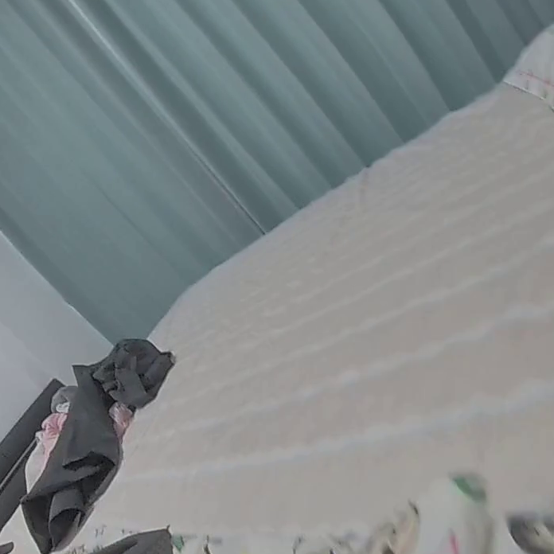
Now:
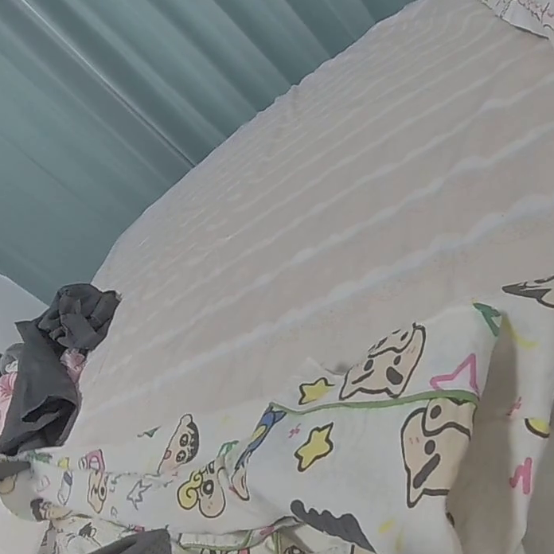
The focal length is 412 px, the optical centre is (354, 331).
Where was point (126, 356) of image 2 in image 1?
[169, 429]
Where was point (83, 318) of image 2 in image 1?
[137, 376]
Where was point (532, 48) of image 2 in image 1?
out of view
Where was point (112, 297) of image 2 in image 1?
[167, 358]
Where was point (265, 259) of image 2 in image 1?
[310, 369]
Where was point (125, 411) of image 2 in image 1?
[158, 490]
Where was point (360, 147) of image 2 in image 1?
[417, 261]
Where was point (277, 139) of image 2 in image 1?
[341, 228]
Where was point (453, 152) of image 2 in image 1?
[506, 291]
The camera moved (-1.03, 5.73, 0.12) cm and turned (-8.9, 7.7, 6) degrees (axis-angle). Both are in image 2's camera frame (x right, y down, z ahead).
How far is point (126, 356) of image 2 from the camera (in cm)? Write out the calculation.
In image 1: (169, 429)
Lens distortion: too large to triangulate
Estimated depth ≈ 55.9 cm
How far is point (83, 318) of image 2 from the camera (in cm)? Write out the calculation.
In image 1: (137, 376)
Lens distortion: too large to triangulate
Estimated depth ≈ 76.3 cm
